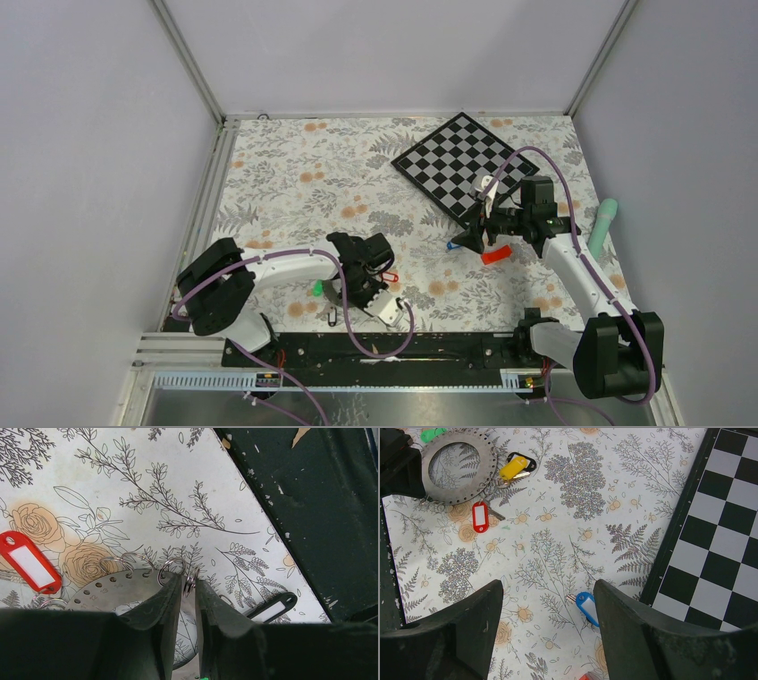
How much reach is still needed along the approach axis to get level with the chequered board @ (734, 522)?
12 cm

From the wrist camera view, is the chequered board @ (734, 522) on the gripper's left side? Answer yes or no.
No

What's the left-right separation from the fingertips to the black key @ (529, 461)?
3 cm to the left

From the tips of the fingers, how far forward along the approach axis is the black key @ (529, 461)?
25 cm

